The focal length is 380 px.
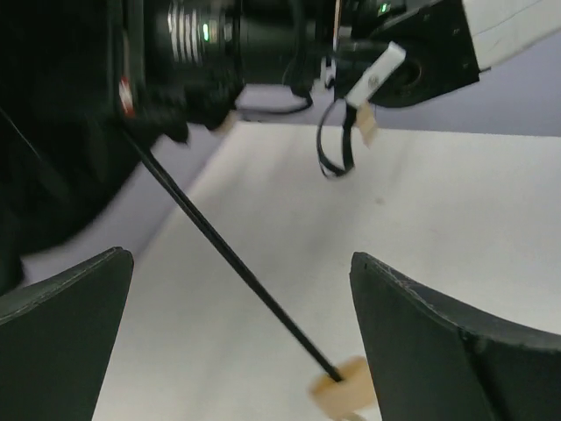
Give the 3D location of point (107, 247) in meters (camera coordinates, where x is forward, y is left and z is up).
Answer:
(0.649, 0.307, -0.066)

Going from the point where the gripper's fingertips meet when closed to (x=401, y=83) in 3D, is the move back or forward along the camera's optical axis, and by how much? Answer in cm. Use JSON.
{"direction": "forward", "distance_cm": 7.5}

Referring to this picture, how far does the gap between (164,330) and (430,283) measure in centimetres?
40.0

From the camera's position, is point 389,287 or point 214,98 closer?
point 389,287

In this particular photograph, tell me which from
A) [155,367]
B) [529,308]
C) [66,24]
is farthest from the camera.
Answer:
[155,367]

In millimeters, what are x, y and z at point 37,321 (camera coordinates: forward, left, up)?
(82, 56, -26)

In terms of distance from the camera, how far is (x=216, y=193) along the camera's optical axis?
0.767 m

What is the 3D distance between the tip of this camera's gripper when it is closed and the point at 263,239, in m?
0.504

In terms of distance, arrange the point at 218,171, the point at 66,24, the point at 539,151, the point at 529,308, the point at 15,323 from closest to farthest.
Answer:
the point at 15,323
the point at 66,24
the point at 529,308
the point at 539,151
the point at 218,171

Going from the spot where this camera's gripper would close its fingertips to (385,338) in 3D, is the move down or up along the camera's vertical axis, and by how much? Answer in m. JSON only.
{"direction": "down", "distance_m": 0.018}

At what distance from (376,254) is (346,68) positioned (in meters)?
0.398

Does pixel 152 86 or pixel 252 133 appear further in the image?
pixel 252 133

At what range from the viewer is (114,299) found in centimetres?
12.9

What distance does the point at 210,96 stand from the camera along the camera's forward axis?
0.920 ft

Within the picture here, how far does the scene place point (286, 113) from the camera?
0.887 m

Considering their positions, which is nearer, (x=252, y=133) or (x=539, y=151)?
(x=539, y=151)

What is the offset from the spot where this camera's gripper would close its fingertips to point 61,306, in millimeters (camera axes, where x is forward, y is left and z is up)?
(-56, 40, -6)

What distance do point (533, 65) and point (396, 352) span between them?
0.679 meters

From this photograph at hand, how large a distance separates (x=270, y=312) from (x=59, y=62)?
417 mm

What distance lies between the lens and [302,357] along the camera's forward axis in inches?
19.70

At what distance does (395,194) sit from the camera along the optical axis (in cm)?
64.2

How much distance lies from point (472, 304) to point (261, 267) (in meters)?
0.300

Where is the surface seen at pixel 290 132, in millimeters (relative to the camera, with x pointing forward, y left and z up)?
(834, -21, 171)

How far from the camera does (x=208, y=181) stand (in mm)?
801

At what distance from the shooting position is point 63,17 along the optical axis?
9.64 inches

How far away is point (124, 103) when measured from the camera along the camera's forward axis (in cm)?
24.4
